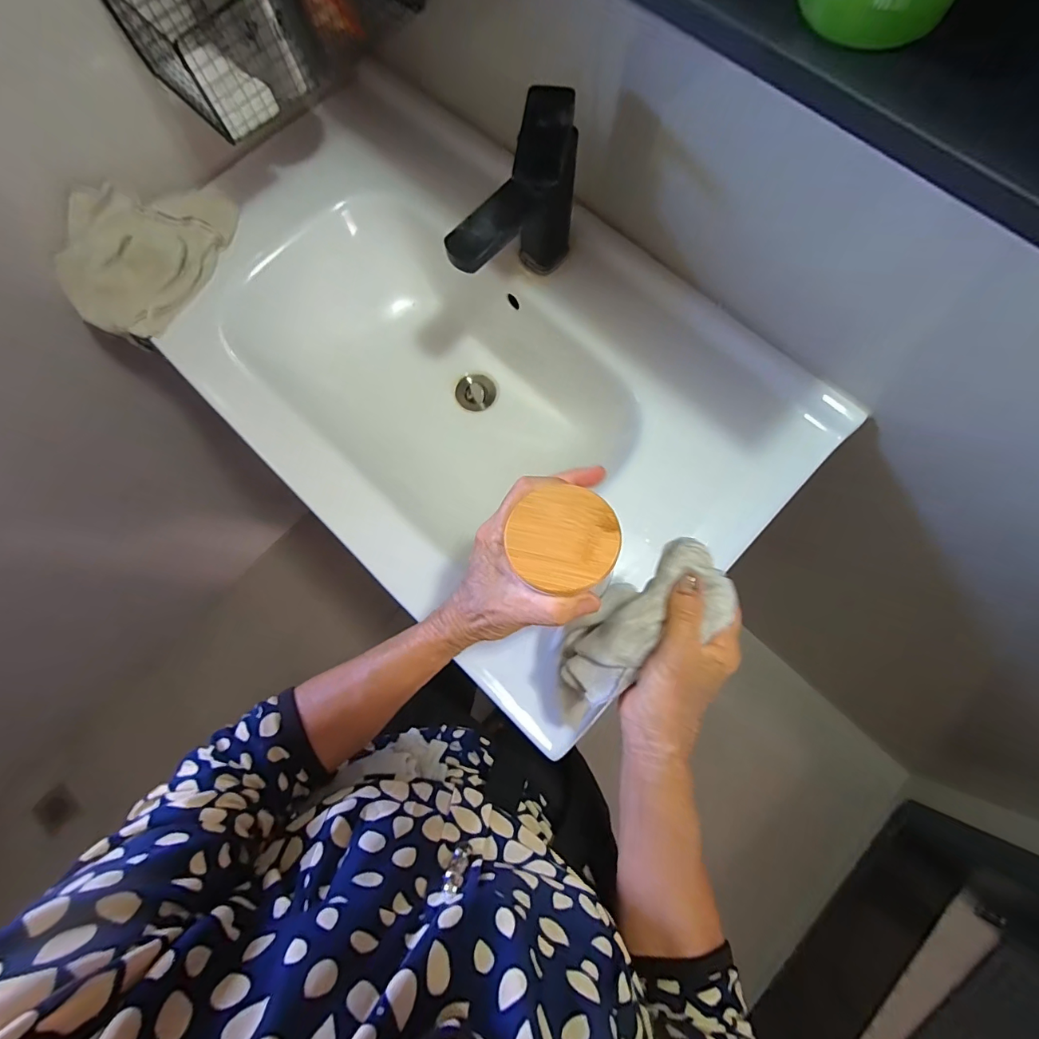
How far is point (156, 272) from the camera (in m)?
0.509
